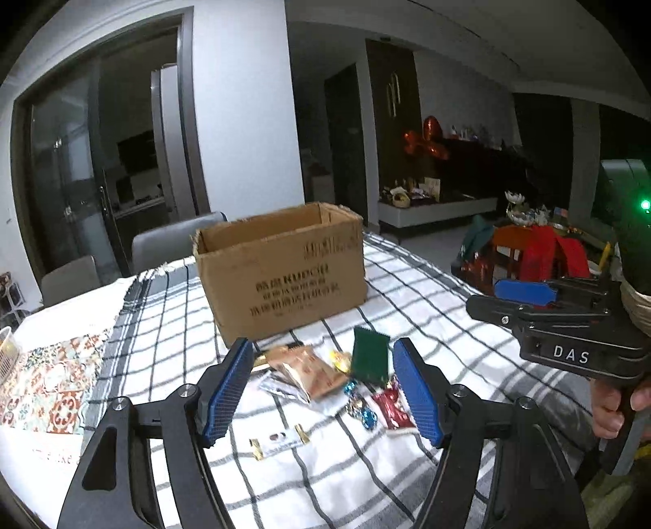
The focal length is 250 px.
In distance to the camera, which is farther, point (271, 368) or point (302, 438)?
point (271, 368)

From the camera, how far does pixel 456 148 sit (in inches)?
98.65

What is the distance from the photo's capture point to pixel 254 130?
4.093 ft

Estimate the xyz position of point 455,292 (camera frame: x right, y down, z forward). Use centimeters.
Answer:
(24.6, 2.9, 41.5)

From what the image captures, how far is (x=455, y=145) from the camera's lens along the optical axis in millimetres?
2484

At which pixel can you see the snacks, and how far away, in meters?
[325,374], 0.263 meters

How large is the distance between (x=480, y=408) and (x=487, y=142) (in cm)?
424.0

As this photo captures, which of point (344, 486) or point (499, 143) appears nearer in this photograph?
point (344, 486)

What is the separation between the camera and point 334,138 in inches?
125.98

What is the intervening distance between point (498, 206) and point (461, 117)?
1426 millimetres

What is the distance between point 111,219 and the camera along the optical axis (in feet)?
3.814

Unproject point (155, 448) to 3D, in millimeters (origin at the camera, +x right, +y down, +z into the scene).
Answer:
(-194, 199, 189)

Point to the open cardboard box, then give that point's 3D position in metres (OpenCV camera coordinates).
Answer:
(281, 268), at (-0.053, -0.011, 0.321)

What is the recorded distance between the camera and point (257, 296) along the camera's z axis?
0.323 meters

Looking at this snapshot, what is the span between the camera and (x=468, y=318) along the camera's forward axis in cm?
35.0

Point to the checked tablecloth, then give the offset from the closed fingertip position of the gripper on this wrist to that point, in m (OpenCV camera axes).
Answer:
[407, 285], offset (0.161, -0.019, 0.325)

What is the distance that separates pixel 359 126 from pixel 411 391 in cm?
309.8

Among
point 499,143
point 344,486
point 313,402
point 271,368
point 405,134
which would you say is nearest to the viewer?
point 344,486

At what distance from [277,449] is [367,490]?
9.7 centimetres

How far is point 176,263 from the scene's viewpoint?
685mm
